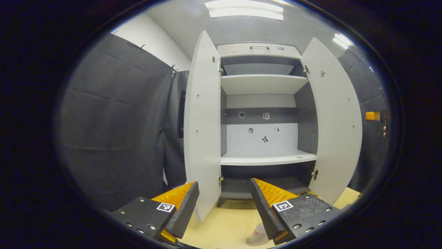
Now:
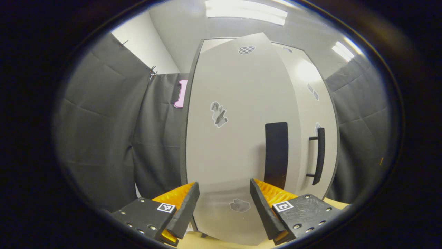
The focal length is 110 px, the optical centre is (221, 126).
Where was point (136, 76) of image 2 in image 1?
[161, 74]
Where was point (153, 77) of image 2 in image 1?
[175, 74]
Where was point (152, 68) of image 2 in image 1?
[172, 66]
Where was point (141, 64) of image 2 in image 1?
[162, 63]
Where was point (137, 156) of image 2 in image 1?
[167, 139]
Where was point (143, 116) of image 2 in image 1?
[171, 106]
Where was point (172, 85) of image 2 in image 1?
hidden
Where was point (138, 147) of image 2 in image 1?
[168, 131]
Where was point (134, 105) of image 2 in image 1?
[163, 98]
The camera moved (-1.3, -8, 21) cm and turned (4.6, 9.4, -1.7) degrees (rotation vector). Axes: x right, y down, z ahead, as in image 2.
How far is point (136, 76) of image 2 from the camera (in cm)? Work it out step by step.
Same point in image 1: (161, 74)
Lens distortion: too large to triangulate
Depth: about 75.4 cm
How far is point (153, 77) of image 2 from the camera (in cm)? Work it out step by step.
Same point in image 1: (175, 74)
Lens distortion: too large to triangulate
Depth: about 97.4 cm
